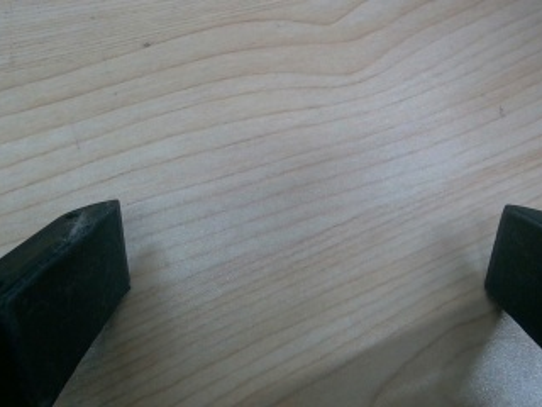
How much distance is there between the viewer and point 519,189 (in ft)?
0.358

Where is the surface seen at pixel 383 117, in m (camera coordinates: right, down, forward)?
(0.037, -0.028, 0.120)

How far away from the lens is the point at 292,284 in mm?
98

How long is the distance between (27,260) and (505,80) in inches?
5.81

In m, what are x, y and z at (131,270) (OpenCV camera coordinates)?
(-0.038, 0.018, 0.099)

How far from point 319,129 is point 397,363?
0.071 meters

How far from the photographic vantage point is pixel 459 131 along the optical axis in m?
0.117

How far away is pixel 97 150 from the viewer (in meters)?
0.115

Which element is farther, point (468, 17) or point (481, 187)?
point (468, 17)

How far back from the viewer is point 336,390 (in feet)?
0.287

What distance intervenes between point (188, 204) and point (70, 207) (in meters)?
0.035

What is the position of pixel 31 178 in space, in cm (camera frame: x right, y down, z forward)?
(-7.2, -0.7, 11.0)

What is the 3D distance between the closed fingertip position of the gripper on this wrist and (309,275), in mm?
19

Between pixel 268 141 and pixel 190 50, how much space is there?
0.048 metres

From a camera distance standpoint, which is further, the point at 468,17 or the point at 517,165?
the point at 468,17

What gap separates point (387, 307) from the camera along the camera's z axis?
95mm

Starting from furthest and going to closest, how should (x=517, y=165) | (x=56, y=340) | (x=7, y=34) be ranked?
(x=7, y=34) > (x=517, y=165) > (x=56, y=340)

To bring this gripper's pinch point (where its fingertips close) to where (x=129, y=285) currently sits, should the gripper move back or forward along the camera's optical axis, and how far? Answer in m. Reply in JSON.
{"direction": "back", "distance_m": 0.017}

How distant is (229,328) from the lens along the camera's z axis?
0.093 m

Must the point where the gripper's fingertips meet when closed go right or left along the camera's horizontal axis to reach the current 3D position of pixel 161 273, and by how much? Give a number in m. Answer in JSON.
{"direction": "left", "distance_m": 0.040}

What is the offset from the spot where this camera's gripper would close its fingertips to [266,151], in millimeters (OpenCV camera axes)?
(-11, -24, 1)

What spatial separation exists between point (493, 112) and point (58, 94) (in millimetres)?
145

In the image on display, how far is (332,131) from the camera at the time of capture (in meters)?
0.118

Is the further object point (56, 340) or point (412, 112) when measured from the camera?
point (412, 112)

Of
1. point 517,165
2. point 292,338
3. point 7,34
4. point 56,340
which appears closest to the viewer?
point 56,340

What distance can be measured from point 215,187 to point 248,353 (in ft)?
0.154

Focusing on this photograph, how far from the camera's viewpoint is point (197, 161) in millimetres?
113
